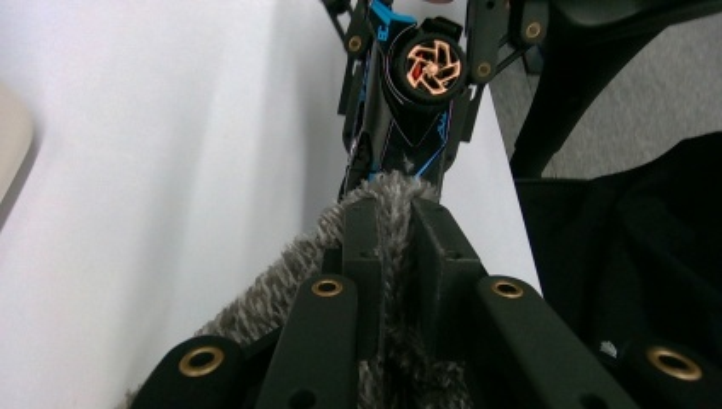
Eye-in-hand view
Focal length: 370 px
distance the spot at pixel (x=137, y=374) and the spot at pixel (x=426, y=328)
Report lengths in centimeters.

14.9

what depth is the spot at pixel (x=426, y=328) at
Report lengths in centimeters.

8.1

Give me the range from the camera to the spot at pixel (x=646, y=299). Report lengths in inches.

10.2

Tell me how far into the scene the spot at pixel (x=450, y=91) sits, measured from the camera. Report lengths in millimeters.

114

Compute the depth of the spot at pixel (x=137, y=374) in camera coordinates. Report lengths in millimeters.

163

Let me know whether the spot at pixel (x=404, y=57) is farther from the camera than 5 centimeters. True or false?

true

